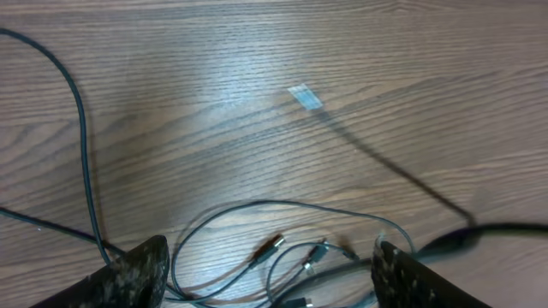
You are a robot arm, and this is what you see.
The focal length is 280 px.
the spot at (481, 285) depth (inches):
16.8
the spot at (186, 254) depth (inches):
11.7
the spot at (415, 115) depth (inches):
13.6
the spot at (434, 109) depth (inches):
13.8
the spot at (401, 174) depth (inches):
13.9
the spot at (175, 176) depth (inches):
11.1
